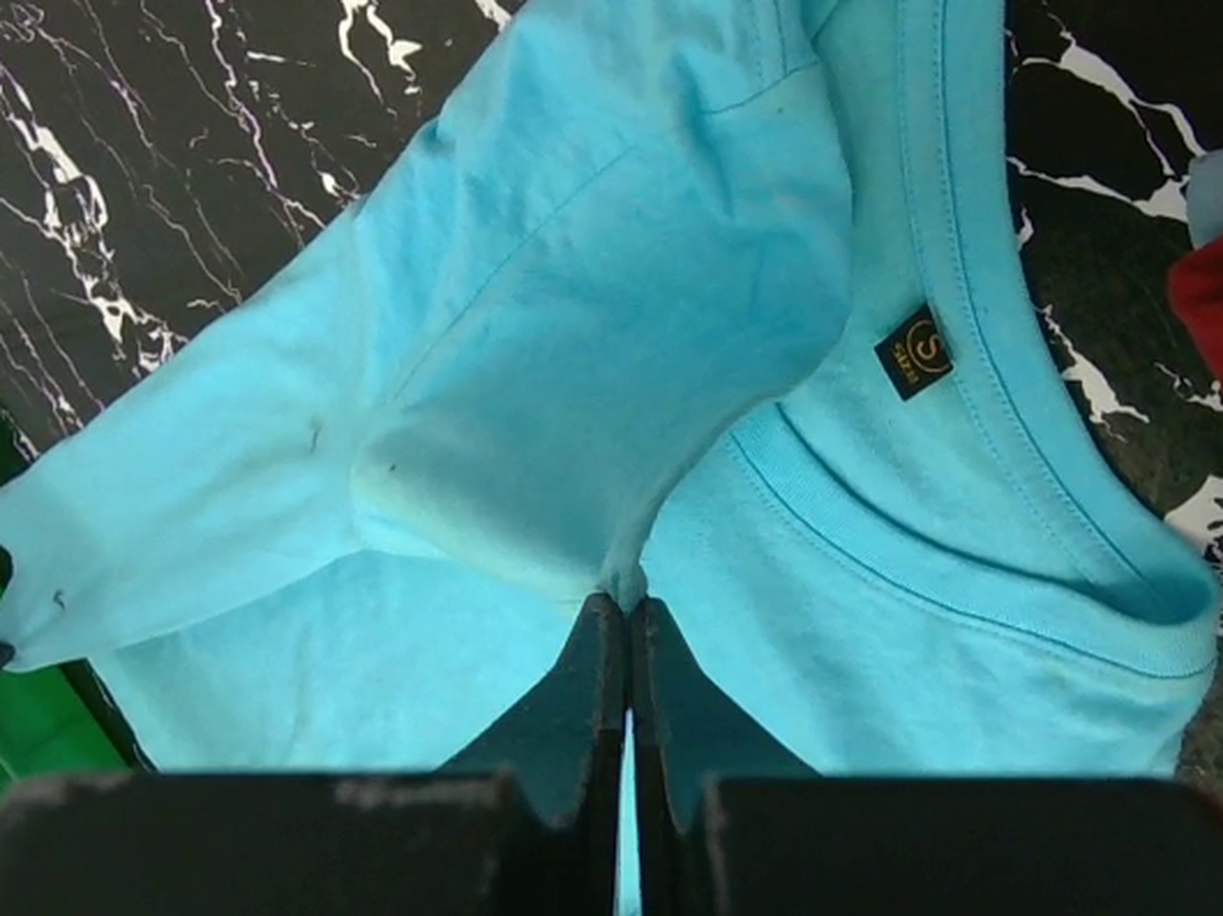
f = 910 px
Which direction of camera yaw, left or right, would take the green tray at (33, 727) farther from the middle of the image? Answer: right
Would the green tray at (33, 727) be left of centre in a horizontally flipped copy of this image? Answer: no
